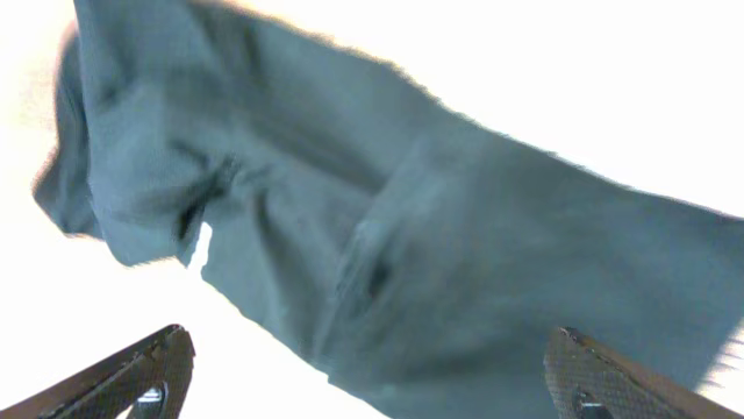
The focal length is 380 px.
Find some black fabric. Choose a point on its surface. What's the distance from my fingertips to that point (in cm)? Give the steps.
Where the fingertips would meet: at (367, 346), depth ≈ 9.5 cm
Black fabric: at (416, 243), depth ≈ 19.6 cm
Ahead = object depth - fingertip depth = 19.6 - 9.5 = 10.1 cm
Right of the fingertips ≈ 2.5 cm
Down from the fingertips ≈ -1.6 cm
Distance = √(ahead² + right² + down²) = √(10.1² + 2.5² + (-1.6)²) = 10.5 cm
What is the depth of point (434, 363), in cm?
19.6
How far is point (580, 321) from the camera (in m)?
0.18
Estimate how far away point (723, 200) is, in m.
0.17
